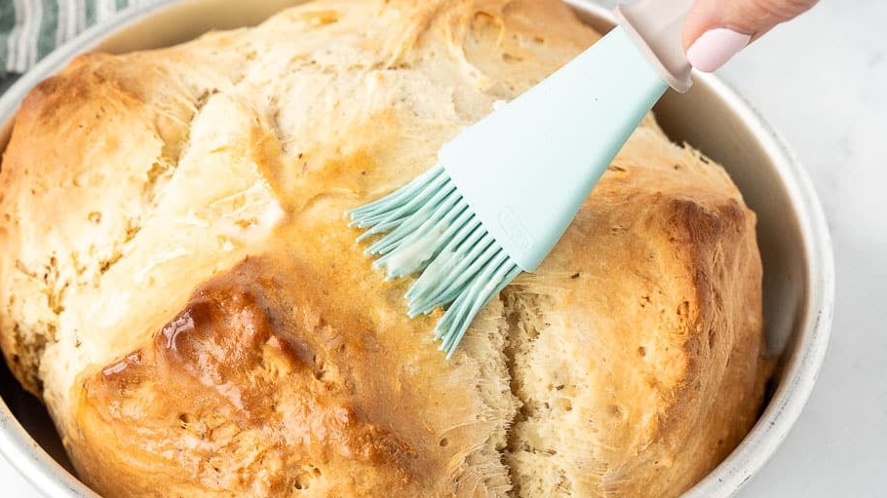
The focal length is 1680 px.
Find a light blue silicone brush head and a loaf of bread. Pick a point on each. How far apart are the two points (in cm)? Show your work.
Light blue silicone brush head: at (509, 185), depth ≈ 39.3 cm
Loaf of bread: at (327, 352), depth ≈ 39.7 cm
Offset across the image ≈ 5.8 cm
Depth offset = 39.7 - 39.3 = 0.4 cm
Straight-line distance = √(offset across the image² + depth offset²) = √(5.8² + 0.4²) = 5.8 cm
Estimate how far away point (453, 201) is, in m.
0.402
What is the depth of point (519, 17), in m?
0.477
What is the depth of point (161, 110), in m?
0.457
